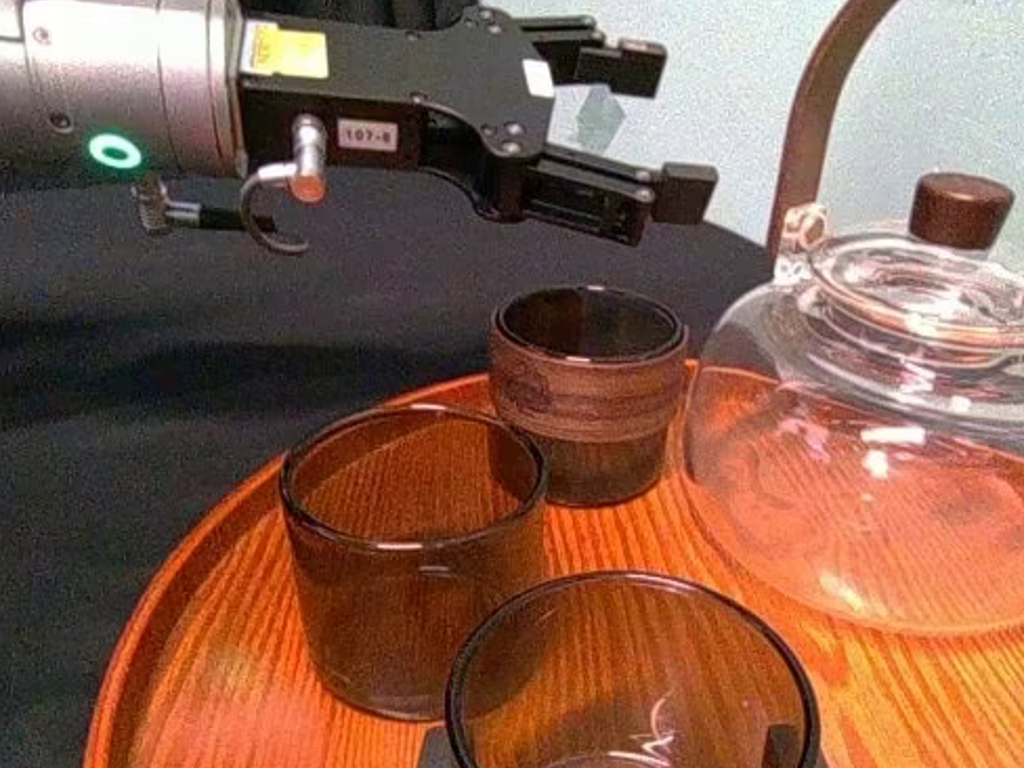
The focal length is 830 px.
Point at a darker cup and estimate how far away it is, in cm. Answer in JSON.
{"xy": [410, 504], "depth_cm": 24.5}
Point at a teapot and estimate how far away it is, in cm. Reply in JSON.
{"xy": [918, 450], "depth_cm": 22.4}
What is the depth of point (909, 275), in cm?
23.7
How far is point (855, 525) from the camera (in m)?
0.234
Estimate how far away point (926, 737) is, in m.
0.220
